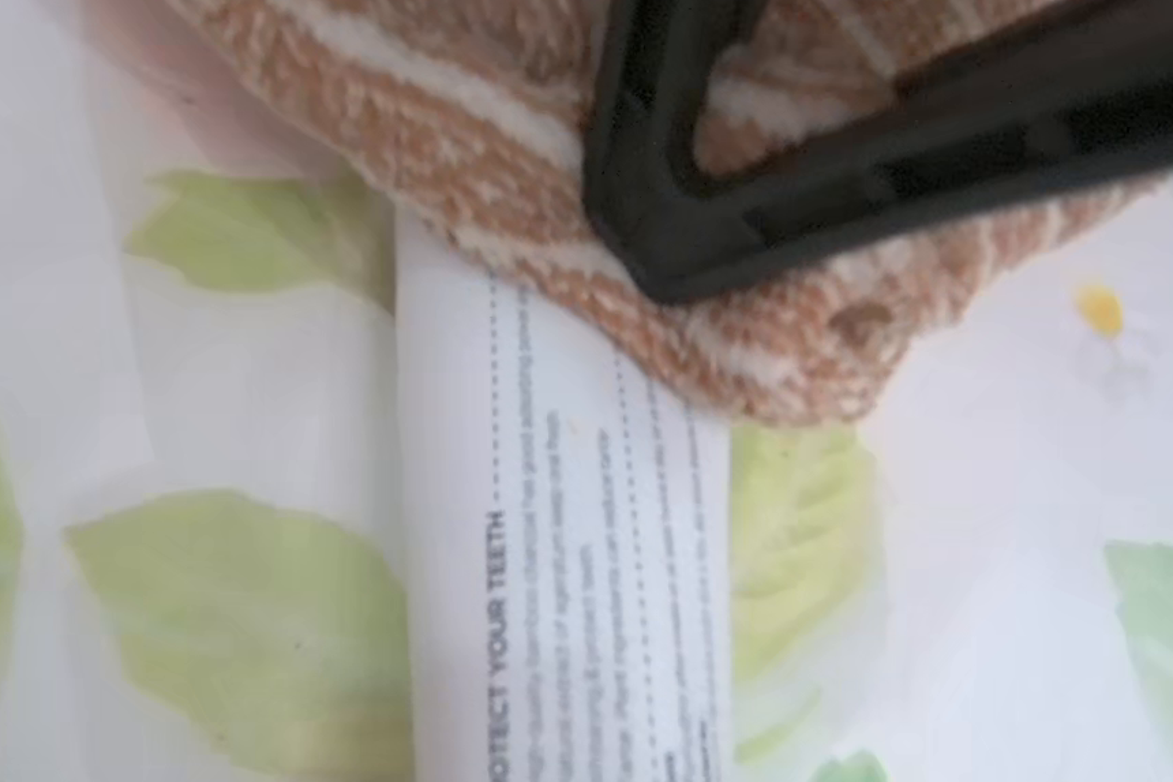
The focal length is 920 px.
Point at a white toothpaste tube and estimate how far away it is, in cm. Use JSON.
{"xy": [563, 463], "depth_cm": 9.4}
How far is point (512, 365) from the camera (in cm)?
9.8
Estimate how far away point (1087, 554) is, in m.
0.125
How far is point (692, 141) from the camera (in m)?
0.090
